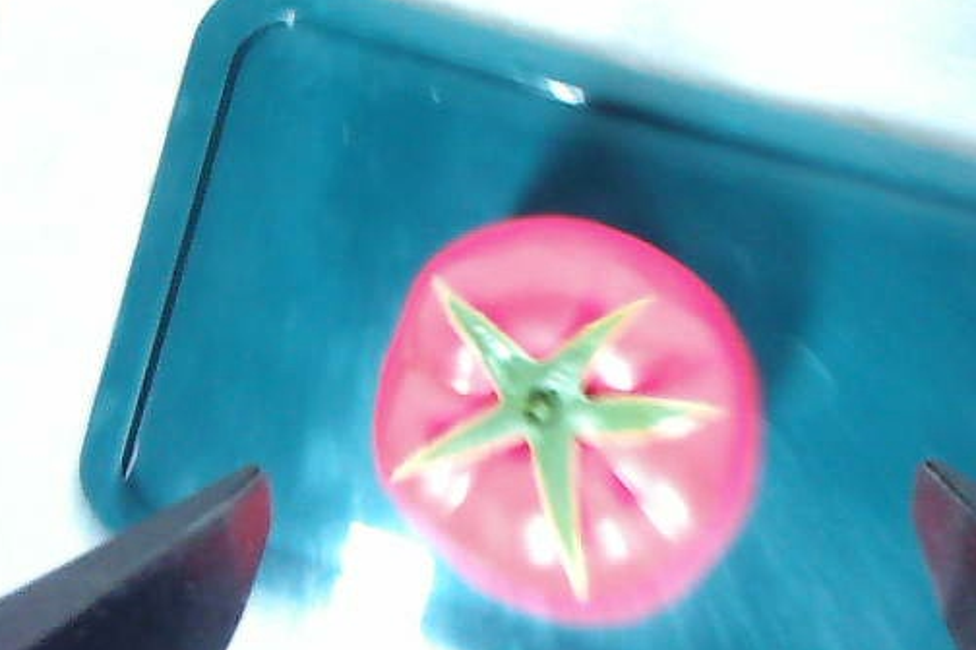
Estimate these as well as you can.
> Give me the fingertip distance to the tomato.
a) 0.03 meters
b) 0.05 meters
a
